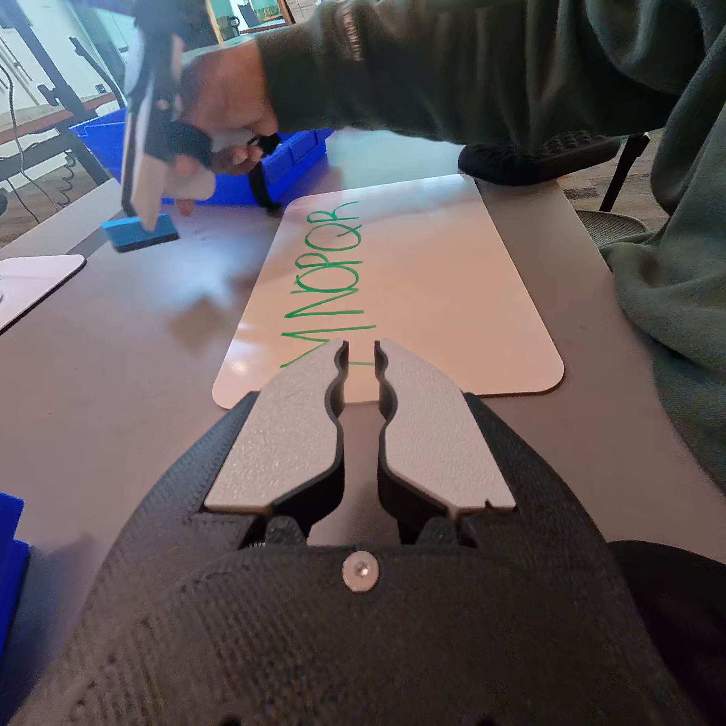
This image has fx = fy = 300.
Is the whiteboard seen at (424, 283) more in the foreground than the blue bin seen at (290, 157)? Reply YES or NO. YES
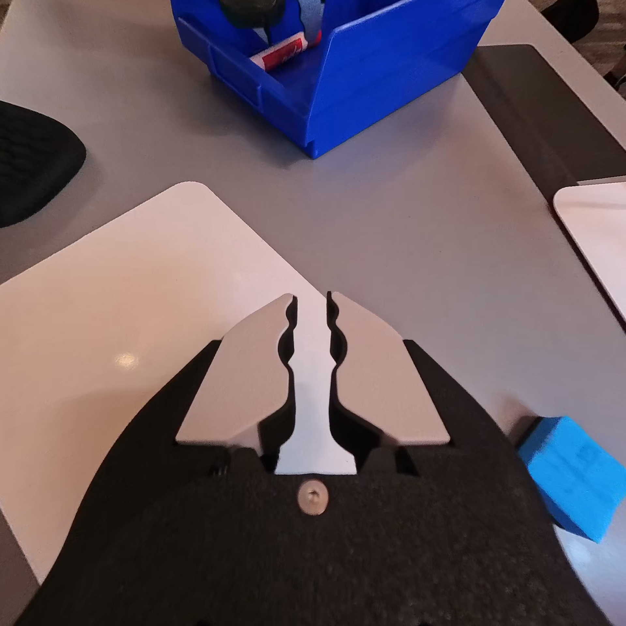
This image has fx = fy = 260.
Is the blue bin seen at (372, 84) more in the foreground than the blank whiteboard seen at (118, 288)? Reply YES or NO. NO
